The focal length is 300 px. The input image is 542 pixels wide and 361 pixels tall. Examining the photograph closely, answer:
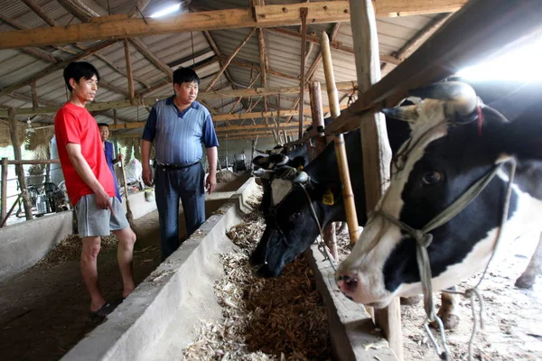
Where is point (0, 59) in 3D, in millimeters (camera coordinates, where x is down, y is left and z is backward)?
(-2625, 5846, -6543)

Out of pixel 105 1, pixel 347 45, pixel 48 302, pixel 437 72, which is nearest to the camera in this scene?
pixel 437 72

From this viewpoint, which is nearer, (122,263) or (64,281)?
(122,263)

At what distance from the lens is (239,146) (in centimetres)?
2727

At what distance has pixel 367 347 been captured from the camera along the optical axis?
138 cm

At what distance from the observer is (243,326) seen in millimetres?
2055

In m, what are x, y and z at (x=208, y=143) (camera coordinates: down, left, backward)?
(-0.36, 0.62, -3.01)

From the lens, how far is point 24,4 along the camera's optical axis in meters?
5.27

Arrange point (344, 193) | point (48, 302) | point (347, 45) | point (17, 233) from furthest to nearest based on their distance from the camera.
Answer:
1. point (347, 45)
2. point (17, 233)
3. point (48, 302)
4. point (344, 193)

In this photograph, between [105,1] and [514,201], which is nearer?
[514,201]

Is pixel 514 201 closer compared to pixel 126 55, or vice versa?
pixel 514 201

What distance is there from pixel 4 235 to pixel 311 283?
12.1 ft

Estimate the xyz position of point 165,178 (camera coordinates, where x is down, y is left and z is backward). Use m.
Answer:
(-0.02, 0.97, -2.80)

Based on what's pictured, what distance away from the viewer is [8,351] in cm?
213

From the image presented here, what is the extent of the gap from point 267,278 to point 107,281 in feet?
6.41

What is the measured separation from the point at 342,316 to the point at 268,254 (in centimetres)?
83

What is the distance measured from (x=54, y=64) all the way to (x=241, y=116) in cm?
583

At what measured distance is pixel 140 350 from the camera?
1.44 m

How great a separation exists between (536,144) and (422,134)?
12.0 inches

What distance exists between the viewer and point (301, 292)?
252 centimetres

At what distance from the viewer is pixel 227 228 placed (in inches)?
153

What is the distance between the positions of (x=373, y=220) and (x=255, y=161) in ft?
9.92

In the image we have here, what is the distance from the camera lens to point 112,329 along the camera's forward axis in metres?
1.36
